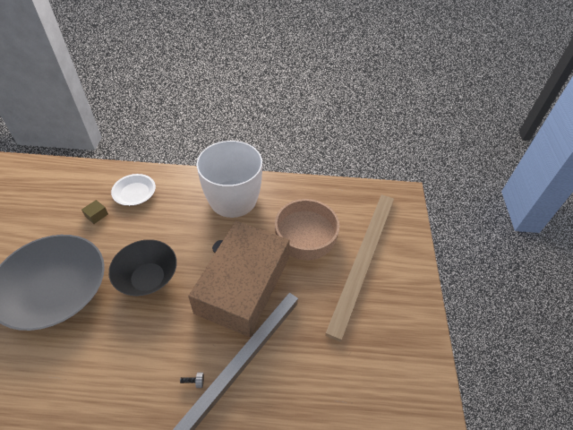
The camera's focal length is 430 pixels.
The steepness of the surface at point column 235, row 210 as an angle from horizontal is 78°.
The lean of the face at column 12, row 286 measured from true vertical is 57°.
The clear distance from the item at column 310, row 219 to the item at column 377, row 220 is 40 mm.
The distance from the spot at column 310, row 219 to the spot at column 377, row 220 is 116 mm.
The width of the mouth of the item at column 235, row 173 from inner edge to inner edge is 103 mm.
